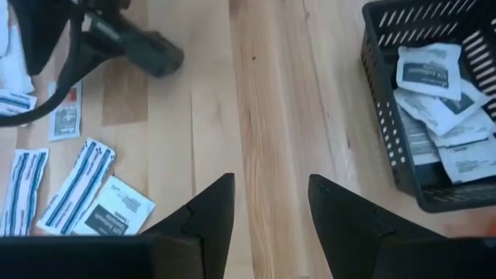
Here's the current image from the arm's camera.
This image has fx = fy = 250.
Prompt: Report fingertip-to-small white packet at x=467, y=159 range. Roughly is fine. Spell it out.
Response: eighteen centimetres

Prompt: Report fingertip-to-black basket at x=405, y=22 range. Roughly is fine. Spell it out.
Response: nineteen centimetres

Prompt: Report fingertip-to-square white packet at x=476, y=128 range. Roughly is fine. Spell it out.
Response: nineteen centimetres

